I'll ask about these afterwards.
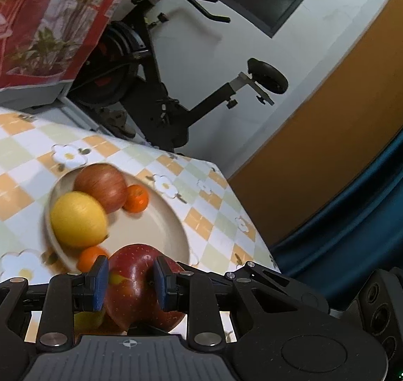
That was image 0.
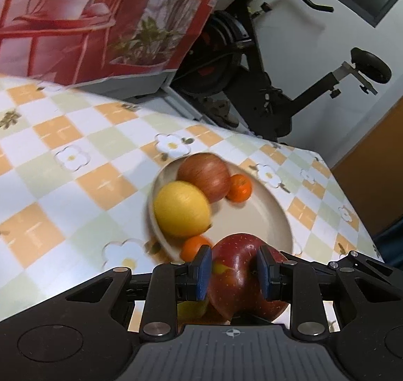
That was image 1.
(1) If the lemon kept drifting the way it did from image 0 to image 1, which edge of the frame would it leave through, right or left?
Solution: right
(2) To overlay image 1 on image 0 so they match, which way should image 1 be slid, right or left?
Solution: left
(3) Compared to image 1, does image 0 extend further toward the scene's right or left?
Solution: right
